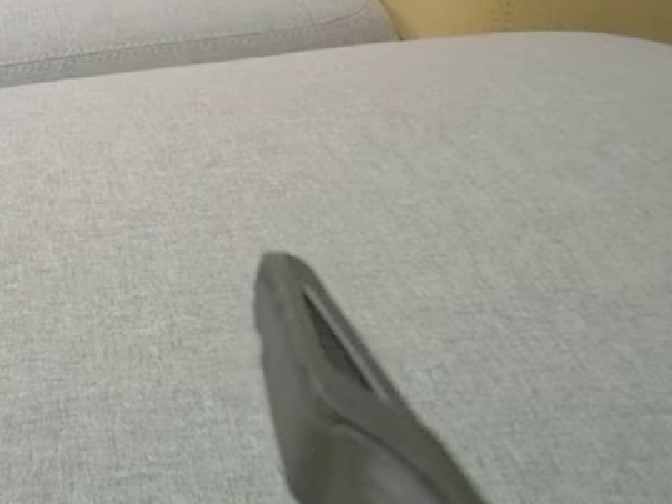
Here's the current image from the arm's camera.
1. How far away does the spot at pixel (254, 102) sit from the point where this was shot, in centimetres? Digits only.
40.7
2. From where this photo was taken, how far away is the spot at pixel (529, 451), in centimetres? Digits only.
23.5
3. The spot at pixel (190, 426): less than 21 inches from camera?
yes
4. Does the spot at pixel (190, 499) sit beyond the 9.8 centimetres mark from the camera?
yes
